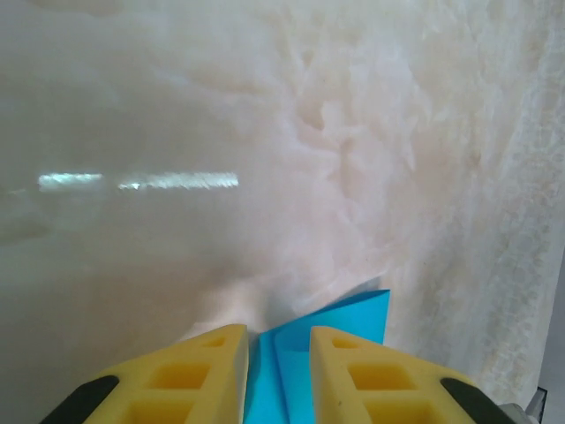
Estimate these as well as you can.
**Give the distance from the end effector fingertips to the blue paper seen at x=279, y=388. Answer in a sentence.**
From the end effector fingertips to the blue paper seen at x=279, y=388 it is 4.3 cm.

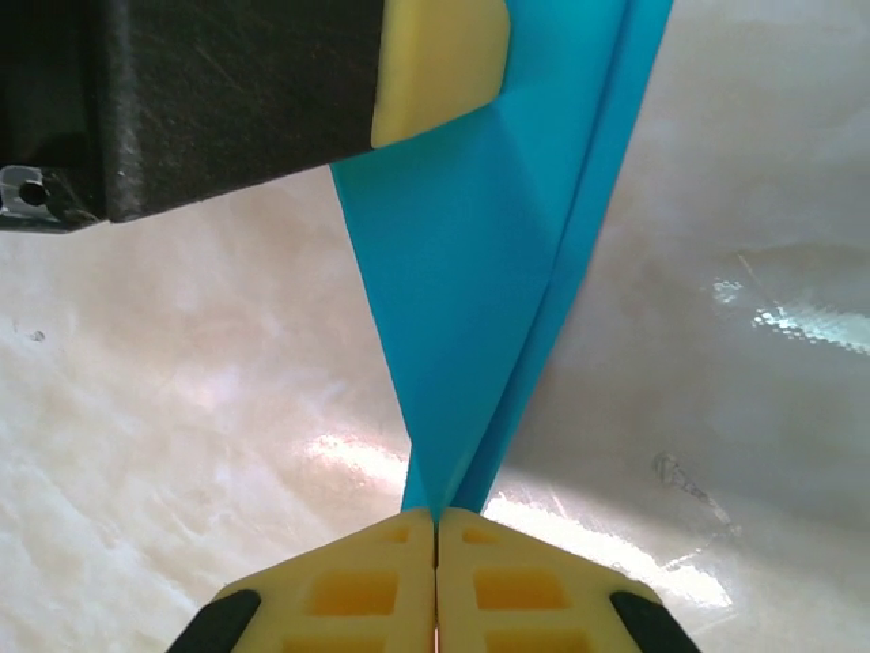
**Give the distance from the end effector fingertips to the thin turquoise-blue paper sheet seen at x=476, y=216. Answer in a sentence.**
From the end effector fingertips to the thin turquoise-blue paper sheet it is 6.0 cm.

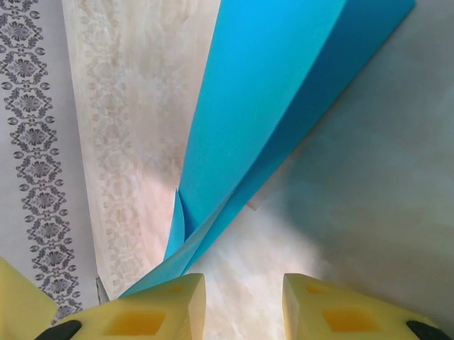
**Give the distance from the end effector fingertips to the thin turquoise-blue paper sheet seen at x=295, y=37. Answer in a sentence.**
From the end effector fingertips to the thin turquoise-blue paper sheet it is 7.3 cm.

